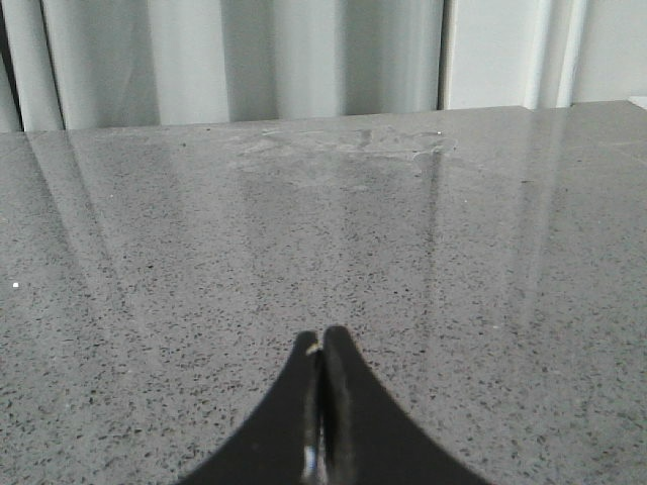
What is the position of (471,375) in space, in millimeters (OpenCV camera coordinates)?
(70, 67, 232)

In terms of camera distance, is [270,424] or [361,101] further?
[361,101]

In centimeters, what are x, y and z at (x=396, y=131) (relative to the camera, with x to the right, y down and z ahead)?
(9.7, -12.5, 62.9)

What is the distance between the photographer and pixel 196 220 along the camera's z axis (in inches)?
15.89

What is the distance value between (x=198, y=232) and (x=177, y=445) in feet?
0.669

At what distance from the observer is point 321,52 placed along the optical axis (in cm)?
67.8

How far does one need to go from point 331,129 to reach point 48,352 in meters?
0.466

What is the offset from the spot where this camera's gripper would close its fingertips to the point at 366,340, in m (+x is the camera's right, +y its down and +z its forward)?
(0.021, 0.025, 0.141)

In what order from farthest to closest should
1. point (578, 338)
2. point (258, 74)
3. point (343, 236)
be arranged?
point (258, 74), point (343, 236), point (578, 338)

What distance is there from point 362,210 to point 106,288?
0.202 m

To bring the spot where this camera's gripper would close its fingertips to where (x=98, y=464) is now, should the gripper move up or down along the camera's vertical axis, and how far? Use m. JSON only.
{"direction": "down", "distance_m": 0.059}

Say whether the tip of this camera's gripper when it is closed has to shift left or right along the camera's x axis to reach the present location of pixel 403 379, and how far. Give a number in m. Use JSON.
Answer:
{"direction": "right", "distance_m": 0.036}

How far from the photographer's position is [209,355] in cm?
25.1

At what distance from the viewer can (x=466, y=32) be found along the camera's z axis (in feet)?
2.190

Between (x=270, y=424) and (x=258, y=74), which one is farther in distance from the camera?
(x=258, y=74)

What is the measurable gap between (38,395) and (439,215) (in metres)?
0.292

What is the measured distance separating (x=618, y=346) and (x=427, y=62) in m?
0.534

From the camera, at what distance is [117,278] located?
32.5 cm

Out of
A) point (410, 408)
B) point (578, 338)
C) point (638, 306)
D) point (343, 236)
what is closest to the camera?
point (410, 408)

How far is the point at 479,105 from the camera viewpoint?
28.16 inches

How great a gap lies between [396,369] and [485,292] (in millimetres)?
88

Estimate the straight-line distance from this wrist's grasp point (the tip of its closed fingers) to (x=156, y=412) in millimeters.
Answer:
134

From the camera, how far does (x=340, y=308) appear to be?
284 millimetres

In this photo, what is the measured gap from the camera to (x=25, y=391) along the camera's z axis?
233mm

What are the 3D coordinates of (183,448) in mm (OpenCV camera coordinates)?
(-55, 87, 200)

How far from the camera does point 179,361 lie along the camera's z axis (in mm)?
248

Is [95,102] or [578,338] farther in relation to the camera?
[95,102]
